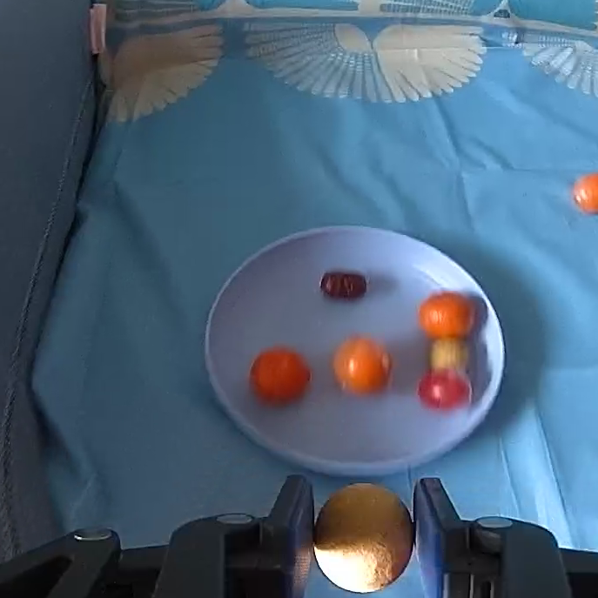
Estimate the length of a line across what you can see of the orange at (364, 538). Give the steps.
Physical size ≈ 2.3 cm
Opposite edges: (364, 483), (364, 593)
Apparent size = 593 - 483 = 110 px
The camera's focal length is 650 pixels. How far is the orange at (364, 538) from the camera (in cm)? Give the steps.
Distance from the camera = focal length · physical size / apparent size = 650 · 2.3 / 110 = 13.6 cm
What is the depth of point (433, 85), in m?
0.641
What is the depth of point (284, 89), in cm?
62.8
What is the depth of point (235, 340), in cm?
42.5
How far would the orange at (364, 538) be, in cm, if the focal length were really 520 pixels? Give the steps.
Distance from the camera = focal length · physical size / apparent size = 520 · 2.3 / 110 = 10.9 cm
